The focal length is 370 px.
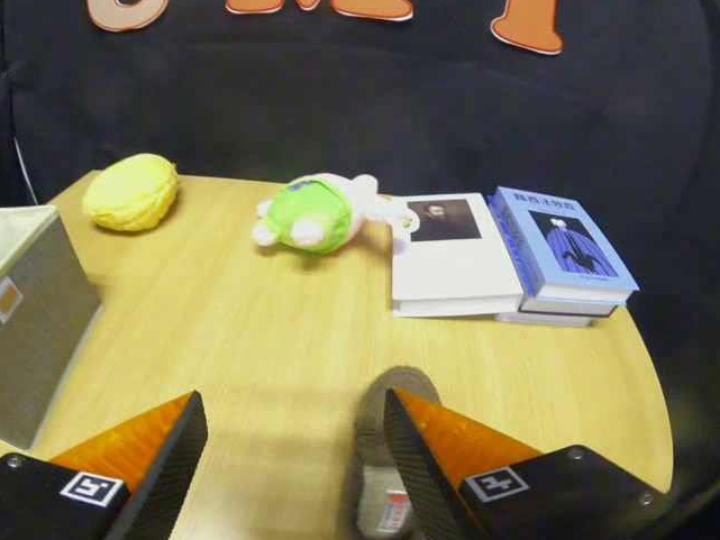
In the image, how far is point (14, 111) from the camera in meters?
0.606

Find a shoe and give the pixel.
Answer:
(377, 488)

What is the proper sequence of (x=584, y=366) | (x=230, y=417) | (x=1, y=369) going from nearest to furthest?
(x=1, y=369), (x=230, y=417), (x=584, y=366)

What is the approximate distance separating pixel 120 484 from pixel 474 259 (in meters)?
0.473

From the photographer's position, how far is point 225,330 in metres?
0.409

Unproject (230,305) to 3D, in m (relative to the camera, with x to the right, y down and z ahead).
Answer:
(-0.160, 0.054, 0.439)

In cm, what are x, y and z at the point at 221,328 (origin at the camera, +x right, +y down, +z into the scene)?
(-16.1, 8.2, 41.1)

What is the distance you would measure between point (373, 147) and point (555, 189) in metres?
0.417

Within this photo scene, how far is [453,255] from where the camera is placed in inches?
19.29

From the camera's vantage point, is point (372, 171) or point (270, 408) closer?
point (270, 408)

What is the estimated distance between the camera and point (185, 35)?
537 mm

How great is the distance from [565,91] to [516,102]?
0.122m

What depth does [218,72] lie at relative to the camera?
60.0cm

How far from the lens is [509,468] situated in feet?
0.256

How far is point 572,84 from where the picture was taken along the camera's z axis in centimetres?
55.6

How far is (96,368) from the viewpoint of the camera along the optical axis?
0.326 meters

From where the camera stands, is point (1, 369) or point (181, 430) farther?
point (1, 369)

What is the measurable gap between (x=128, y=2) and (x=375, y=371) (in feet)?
3.076
